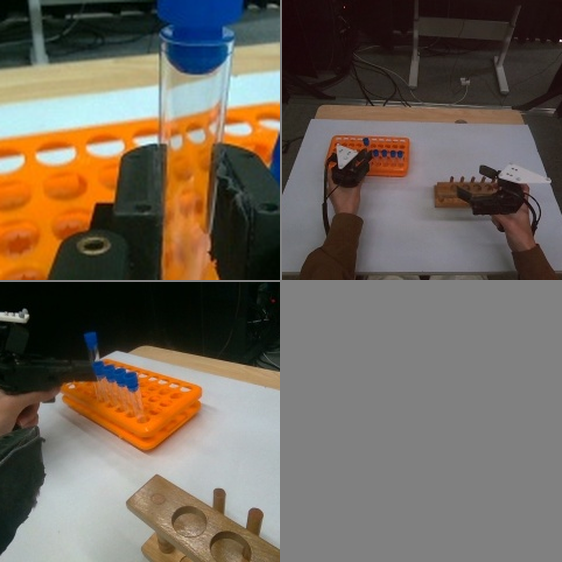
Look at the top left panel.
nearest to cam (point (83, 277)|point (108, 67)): Point (83, 277)
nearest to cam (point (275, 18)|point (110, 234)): Point (110, 234)
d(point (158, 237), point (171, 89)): 2.7 cm
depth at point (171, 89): 7.2 cm
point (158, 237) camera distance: 7.7 cm
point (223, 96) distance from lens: 7.3 cm
